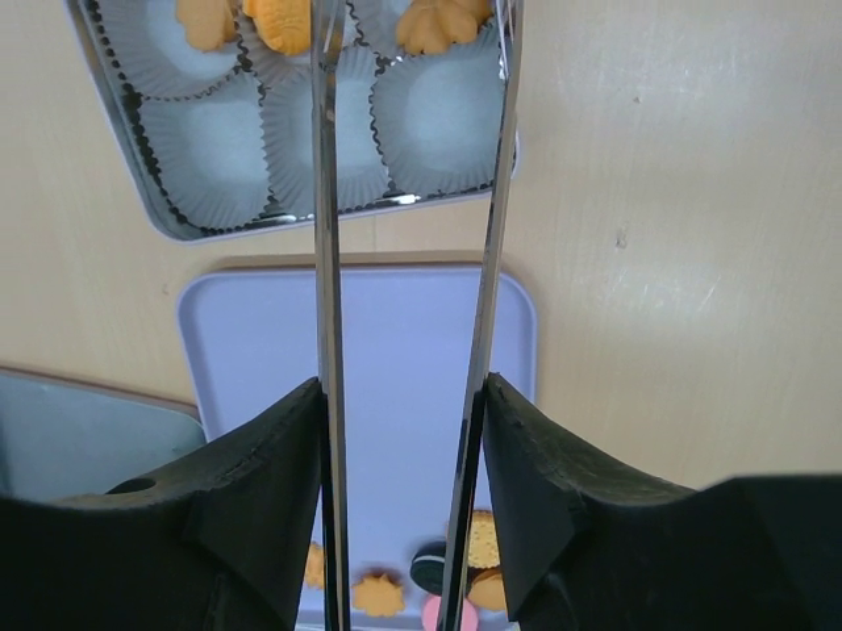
Input: Using the camera axes x right, y up, z backward, what are the x, y, z coordinates of the orange flower cookie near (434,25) in inches?
Output: 0.2, 4.9, -8.6
